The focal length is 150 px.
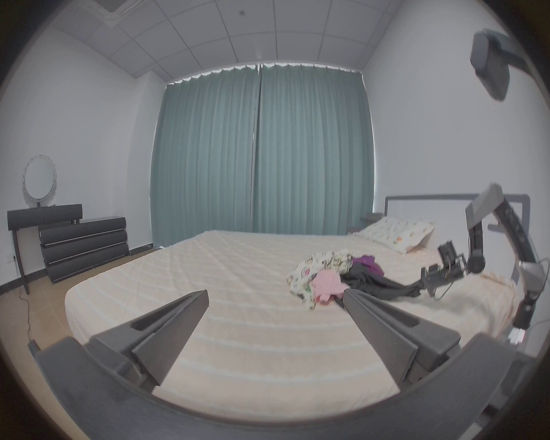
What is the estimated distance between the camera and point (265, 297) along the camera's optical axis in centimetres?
46.9

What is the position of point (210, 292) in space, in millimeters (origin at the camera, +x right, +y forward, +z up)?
(-226, 470, -255)

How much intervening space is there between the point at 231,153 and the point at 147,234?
1.78 metres

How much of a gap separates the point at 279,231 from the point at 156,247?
6.522ft

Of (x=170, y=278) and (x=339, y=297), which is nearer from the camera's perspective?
(x=339, y=297)

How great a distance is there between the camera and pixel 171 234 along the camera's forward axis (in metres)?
1.96

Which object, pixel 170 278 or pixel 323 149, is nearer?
pixel 170 278

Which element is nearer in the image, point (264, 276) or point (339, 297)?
point (339, 297)

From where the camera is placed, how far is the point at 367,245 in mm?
1118

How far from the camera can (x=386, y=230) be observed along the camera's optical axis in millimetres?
1164

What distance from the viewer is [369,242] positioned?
1186 millimetres

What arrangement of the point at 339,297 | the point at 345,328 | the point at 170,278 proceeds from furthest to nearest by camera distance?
the point at 170,278
the point at 339,297
the point at 345,328

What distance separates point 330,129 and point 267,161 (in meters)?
0.95

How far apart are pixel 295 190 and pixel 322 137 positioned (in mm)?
799

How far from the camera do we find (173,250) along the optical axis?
83.2 centimetres

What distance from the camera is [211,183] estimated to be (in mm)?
1855

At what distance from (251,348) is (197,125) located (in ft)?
8.14

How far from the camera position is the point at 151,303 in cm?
34.5

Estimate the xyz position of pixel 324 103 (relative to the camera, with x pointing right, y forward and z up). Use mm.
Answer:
(694, 1672, 1611)

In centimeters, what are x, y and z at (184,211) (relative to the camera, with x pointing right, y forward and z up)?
(-127.9, 191.2, 12.1)

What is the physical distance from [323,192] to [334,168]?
354 mm

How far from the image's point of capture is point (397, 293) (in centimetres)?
42.4

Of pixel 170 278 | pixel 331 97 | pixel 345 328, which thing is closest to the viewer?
pixel 345 328
